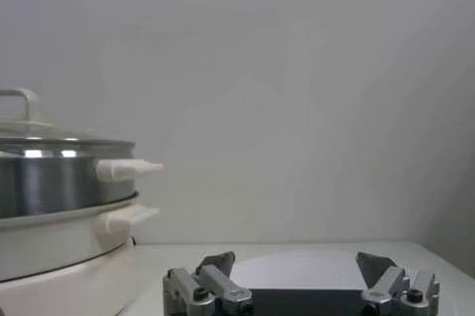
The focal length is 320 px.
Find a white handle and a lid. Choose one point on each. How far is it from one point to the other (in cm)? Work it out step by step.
White handle: pixel (123, 168), depth ≈ 35.5 cm
Lid: pixel (25, 132), depth ≈ 31.9 cm
Offset in the image plane ≈ 8.9 cm
Depth offset = 35.5 - 31.9 = 3.6 cm
Distance = √(offset in the image plane² + depth offset²) = √(8.9² + 3.6²) = 9.6 cm
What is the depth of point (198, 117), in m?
0.706
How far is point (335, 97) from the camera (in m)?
0.716
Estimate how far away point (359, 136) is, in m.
0.729
